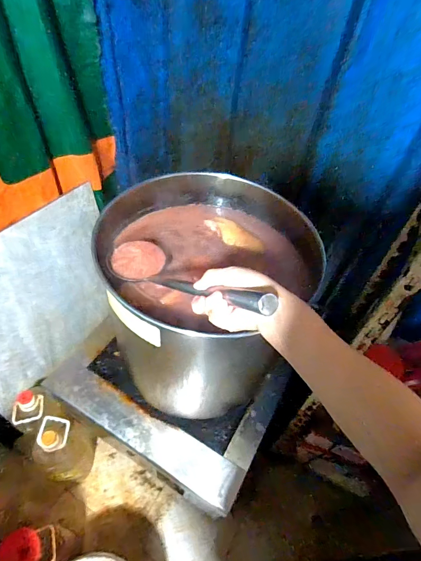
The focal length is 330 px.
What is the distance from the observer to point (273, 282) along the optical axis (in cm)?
40.4

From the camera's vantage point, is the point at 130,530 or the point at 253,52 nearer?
the point at 253,52

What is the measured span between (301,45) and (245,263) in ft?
1.662

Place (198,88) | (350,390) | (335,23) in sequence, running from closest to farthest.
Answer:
(350,390), (335,23), (198,88)

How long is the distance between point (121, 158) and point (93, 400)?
82.8 cm

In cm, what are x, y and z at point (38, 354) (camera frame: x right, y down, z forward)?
(-63.5, 27.3, 122.6)

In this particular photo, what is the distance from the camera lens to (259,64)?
82.7cm

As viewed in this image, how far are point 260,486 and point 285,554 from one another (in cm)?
22.0

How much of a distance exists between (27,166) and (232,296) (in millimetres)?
807

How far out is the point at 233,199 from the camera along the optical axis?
37.20 inches

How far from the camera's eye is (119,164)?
1.230 metres

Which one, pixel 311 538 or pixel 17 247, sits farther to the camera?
pixel 311 538

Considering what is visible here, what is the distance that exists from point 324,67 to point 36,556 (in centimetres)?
139.2

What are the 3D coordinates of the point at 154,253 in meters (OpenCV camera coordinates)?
(-0.125, -0.059, 0.744)

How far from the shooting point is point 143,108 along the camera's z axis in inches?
42.21

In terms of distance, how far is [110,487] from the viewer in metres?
1.253

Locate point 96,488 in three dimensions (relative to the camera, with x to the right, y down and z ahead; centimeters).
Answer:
(-42.8, 78.1, 123.9)

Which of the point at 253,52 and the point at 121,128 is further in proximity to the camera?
the point at 121,128

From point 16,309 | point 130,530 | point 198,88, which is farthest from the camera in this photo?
point 130,530

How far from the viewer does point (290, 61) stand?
798mm

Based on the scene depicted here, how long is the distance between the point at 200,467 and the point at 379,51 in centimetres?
110.5

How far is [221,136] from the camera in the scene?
1.006m

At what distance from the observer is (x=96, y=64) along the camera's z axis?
98.5 centimetres
